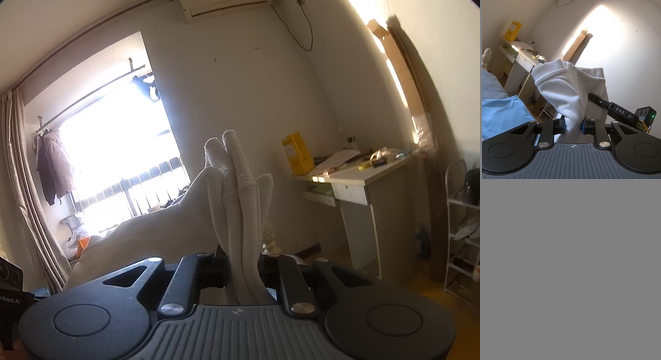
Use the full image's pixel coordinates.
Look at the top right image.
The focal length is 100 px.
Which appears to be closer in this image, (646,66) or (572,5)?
(646,66)

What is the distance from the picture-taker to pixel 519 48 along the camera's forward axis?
1057 millimetres

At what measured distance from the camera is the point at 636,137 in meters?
0.06

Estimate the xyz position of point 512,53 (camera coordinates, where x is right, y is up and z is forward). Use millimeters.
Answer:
(-731, 444, 1081)

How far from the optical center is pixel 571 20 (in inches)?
52.55

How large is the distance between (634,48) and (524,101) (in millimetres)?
1668

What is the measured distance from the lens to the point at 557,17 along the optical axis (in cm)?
138.2

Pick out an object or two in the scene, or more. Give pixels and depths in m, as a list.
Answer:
- black bar (612, 107): 0.224 m
- yellow box (513, 31): 1.043 m
- light blue shirt (499, 115): 0.249 m
- white desk (521, 60): 1.033 m
- white garment (563, 88): 0.136 m

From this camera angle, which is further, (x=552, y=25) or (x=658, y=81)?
(x=552, y=25)

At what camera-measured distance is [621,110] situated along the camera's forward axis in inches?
8.37

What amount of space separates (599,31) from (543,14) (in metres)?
1.03

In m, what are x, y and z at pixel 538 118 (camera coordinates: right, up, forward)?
(-0.480, -0.427, 1.416)

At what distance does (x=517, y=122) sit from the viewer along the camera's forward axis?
11.09 inches

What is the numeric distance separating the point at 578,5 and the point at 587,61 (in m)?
1.00

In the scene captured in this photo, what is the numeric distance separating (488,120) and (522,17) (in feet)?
5.32

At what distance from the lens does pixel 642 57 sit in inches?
44.30

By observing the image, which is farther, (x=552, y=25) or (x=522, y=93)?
(x=552, y=25)

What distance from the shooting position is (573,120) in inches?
4.71
